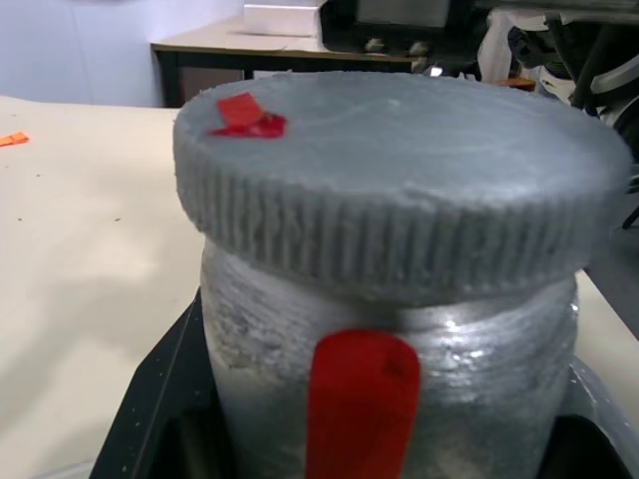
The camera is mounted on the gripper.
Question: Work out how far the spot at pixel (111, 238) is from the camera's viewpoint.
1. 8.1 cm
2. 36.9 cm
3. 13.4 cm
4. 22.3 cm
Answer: 2. 36.9 cm

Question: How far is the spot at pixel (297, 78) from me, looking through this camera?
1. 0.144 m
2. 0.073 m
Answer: 2. 0.073 m

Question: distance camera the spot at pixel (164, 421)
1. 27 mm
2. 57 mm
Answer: 2. 57 mm

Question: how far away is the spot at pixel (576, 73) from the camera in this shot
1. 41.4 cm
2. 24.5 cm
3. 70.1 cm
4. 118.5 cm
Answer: 2. 24.5 cm

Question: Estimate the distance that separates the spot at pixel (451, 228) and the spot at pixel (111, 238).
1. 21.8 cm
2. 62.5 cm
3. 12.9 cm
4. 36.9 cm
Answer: 4. 36.9 cm

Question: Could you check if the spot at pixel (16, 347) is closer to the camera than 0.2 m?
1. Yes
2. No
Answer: 2. No

